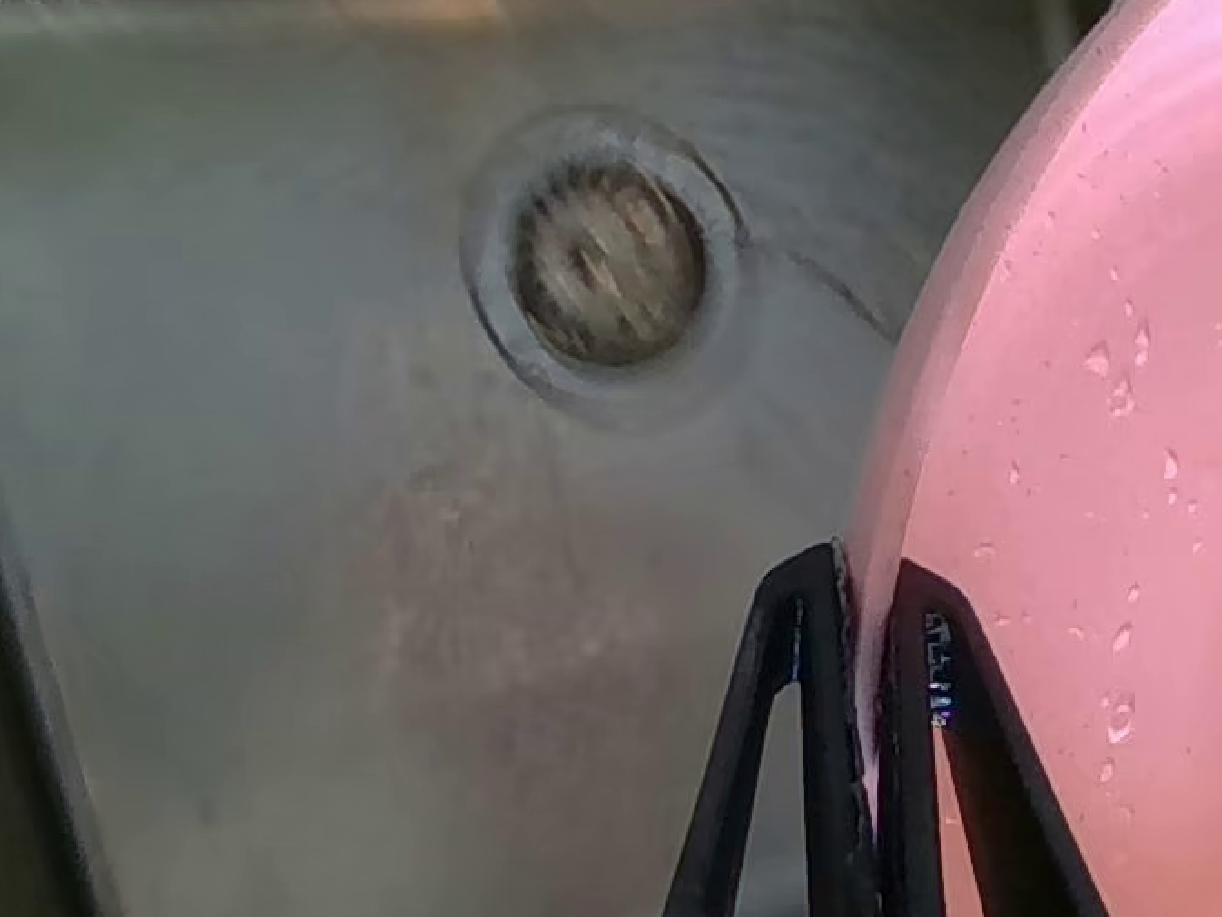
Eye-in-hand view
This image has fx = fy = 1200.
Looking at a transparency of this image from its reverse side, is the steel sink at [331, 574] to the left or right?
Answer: Right
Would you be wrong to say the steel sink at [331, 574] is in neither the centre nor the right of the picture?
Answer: No
